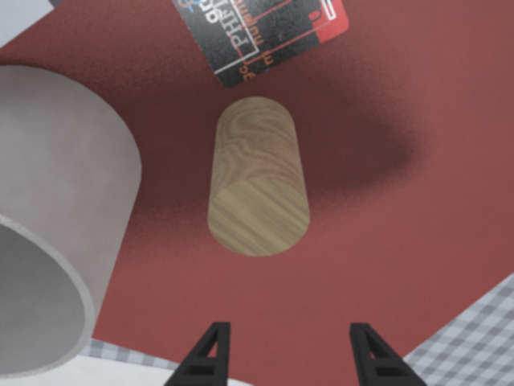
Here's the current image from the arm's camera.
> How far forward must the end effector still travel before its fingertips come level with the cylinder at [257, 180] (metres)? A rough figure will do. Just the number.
0.03
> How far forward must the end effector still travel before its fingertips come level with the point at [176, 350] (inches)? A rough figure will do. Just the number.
4
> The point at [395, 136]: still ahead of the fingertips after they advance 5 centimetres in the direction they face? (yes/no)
yes
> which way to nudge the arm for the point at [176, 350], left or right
left
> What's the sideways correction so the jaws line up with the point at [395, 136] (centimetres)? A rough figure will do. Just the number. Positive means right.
5
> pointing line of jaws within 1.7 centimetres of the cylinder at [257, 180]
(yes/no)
no
